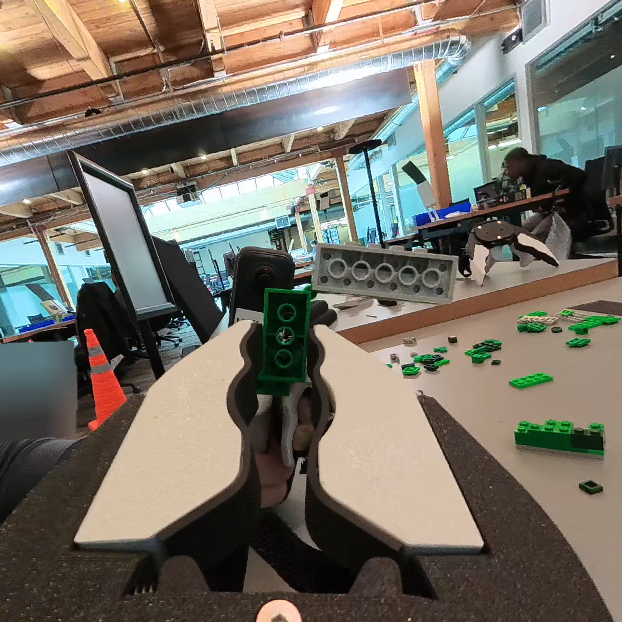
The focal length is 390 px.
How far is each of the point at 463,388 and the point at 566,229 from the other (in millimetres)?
3314

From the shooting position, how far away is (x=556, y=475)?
238 millimetres

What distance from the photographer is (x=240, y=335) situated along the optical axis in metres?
0.115

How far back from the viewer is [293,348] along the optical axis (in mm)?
136

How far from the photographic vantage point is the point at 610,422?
0.931ft

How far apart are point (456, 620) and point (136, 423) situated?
68 millimetres

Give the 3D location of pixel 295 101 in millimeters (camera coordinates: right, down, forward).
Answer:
(-237, -2504, 5164)

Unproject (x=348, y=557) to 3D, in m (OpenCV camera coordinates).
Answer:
(0.007, 0.046, 0.066)

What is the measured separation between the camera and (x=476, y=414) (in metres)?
0.335

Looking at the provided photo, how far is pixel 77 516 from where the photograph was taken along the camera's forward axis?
0.059 metres

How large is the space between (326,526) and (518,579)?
0.030 meters

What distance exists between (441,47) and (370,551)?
5858 millimetres

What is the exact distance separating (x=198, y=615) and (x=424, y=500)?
0.042 metres

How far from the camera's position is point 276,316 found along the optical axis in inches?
5.44

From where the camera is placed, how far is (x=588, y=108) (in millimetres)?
4839

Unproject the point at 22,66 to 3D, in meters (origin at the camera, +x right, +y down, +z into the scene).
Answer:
(-3.044, -2.495, 4.200)

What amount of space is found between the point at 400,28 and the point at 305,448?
19.572ft

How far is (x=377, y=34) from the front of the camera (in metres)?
5.092
